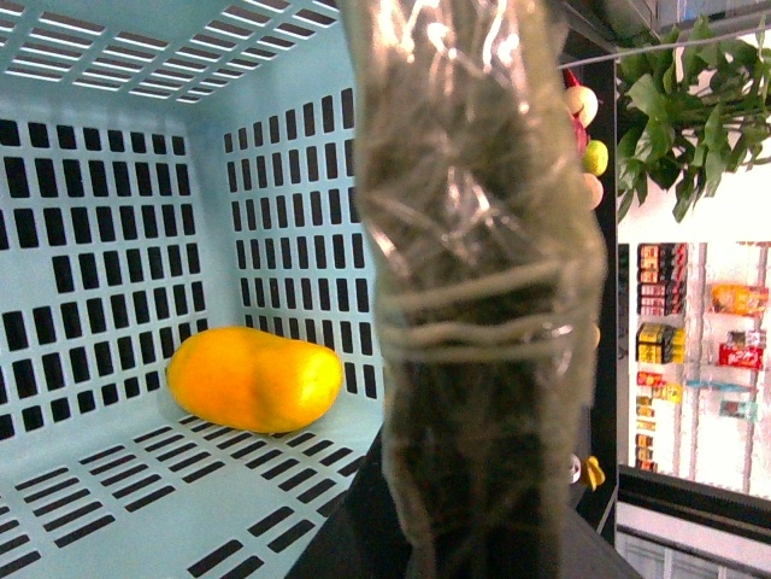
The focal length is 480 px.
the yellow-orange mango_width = 6 centimetres
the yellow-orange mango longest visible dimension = 11 centimetres
